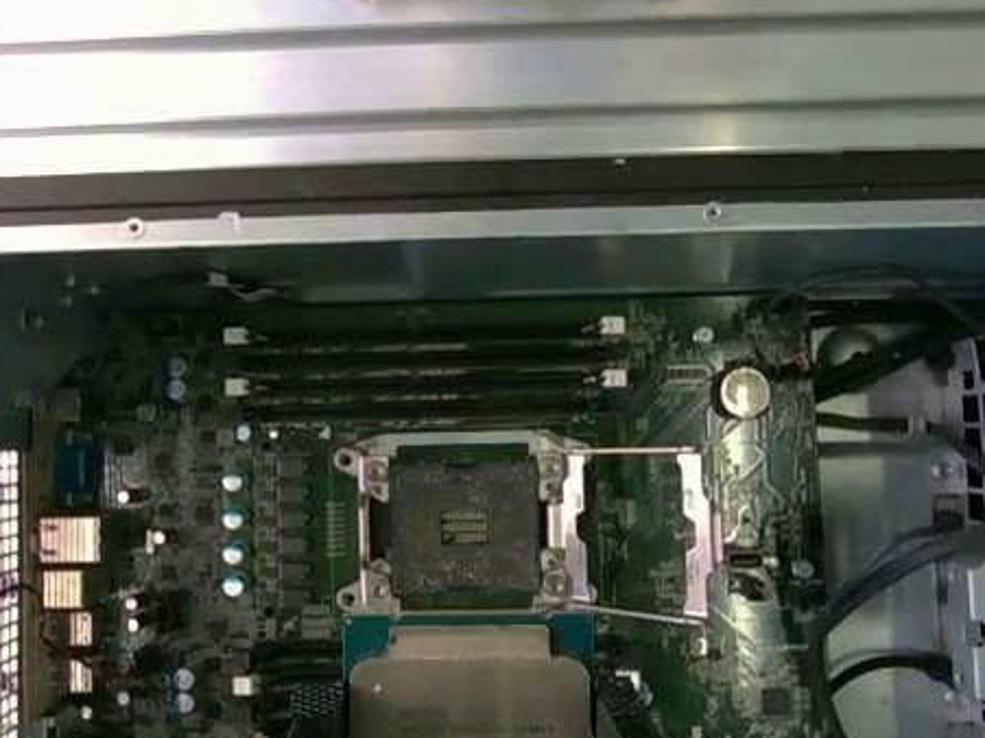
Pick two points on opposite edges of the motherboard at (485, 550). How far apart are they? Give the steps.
True span: about 30.1 cm
Edge pixels: (40, 552), (820, 550)
Span in pixels = sqrt((820 - 40)^2 + (552 - 550)^2) = 780 px
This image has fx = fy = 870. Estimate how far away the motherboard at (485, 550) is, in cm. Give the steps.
Depth = focal length * true span / span in pixels = 870 * 30.1 / 780 = 33.6 cm
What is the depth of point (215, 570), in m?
0.348
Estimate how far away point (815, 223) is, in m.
0.203
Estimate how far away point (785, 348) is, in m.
0.349
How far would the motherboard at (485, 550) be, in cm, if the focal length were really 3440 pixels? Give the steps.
Depth = focal length * true span / span in pixels = 3440 * 30.1 / 780 = 132.7 cm
